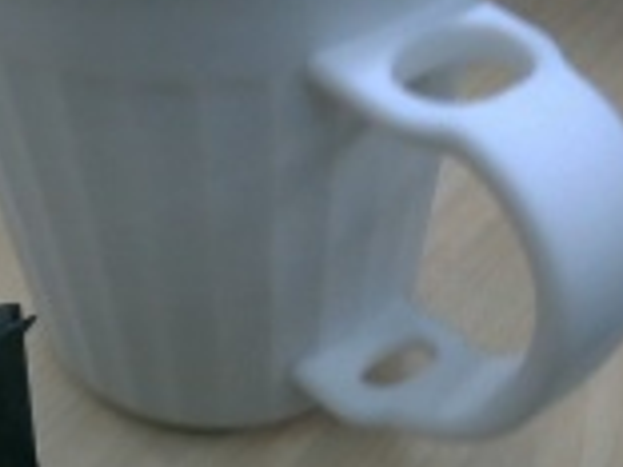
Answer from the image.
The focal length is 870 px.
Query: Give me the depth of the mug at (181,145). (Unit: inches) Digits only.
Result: 4.8
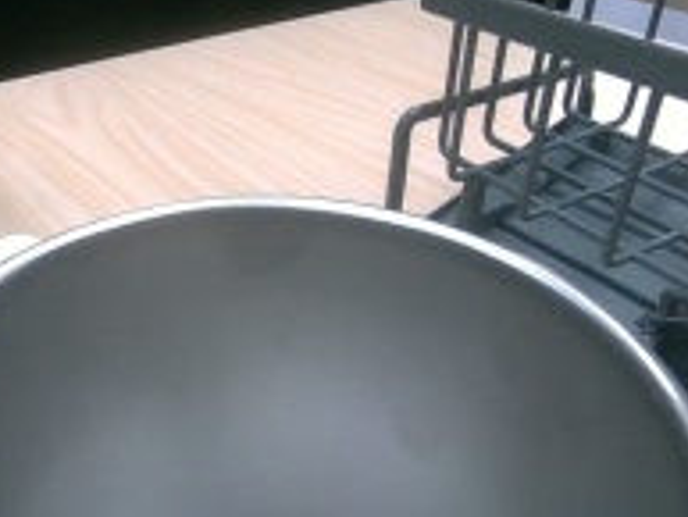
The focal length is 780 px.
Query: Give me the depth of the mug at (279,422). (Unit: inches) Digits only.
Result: 4.0
